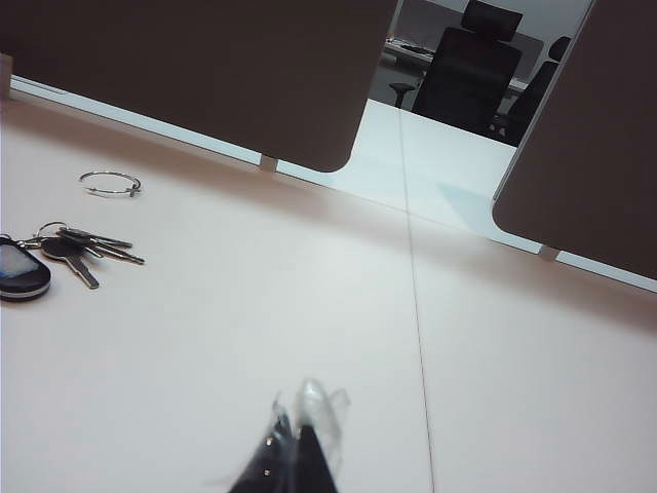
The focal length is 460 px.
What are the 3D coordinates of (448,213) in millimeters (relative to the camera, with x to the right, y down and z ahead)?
(163, -51, 686)

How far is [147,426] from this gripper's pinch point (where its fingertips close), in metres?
0.198

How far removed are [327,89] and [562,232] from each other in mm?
354

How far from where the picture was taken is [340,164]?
0.603 metres

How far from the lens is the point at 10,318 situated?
29.3 centimetres

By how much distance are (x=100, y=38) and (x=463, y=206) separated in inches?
21.40

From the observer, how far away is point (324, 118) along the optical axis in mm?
574

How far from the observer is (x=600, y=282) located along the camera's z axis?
2.046 feet

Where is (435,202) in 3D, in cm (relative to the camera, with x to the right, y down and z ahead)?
(15.1, -6.9, 71.2)

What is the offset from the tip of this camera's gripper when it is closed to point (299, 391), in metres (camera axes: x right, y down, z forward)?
(-0.016, 0.058, 0.214)

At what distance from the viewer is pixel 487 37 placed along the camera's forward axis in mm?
2657

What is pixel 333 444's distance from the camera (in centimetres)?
28.2

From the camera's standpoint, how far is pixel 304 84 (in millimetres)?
556

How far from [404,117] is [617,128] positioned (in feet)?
2.293

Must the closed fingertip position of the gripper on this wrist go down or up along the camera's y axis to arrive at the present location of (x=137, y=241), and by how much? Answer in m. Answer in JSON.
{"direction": "up", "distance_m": 0.043}

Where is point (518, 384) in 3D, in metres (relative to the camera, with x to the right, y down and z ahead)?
(0.149, 0.113, 0.385)

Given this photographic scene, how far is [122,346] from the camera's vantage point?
0.300 metres

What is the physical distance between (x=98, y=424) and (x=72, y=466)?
0.085 ft

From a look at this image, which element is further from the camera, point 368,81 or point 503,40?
point 503,40

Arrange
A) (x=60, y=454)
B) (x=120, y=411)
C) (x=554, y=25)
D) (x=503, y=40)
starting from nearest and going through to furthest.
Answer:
(x=60, y=454) < (x=120, y=411) < (x=503, y=40) < (x=554, y=25)

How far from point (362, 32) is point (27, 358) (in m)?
0.448

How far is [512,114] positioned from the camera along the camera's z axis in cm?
319.0

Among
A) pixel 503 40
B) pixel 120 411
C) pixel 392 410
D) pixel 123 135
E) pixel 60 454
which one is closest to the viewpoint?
pixel 60 454

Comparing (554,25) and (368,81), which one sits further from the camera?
(554,25)

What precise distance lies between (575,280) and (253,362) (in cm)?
46.7

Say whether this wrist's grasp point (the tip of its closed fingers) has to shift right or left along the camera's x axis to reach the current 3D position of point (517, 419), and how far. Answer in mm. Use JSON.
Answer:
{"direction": "right", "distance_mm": 144}

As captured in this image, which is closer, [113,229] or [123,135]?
[113,229]
